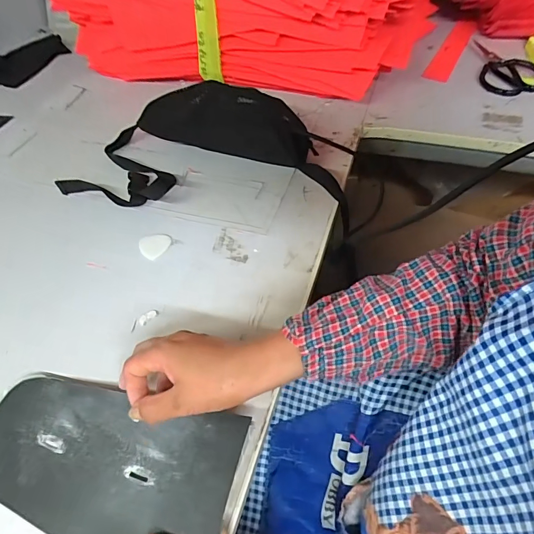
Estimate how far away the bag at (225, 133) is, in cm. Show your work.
Edge pixels: (55, 183), (348, 220)
True span ~ 42.3 cm
Apparent span = sqrt((348 - 55)**2 + (220 - 183)**2) = 295 px
Focal length ~ 400 px
Depth = focal length * true span / apparent span = 400 * 42.3 / 295 = 57.4 cm
